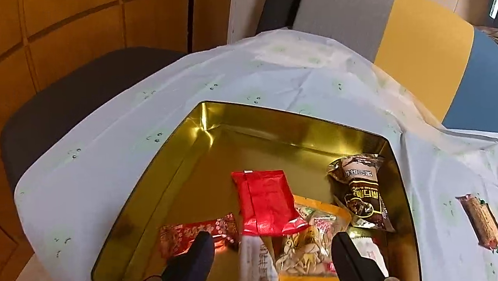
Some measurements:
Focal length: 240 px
How much jaw opening does the red pack at [270, 213] require? (Unit: cm) Tell me briefly. Something like 5.4 centimetres.
Estimate how far the gold tin tray at [186, 185] lies from the red pack at [270, 213] in the physical scene. (Unit: cm) Tell me briefly. ~11.8 centimetres
closest to cam between the red pack at [270, 213] and the gold tin tray? Answer in a sentence. I'd say the red pack.
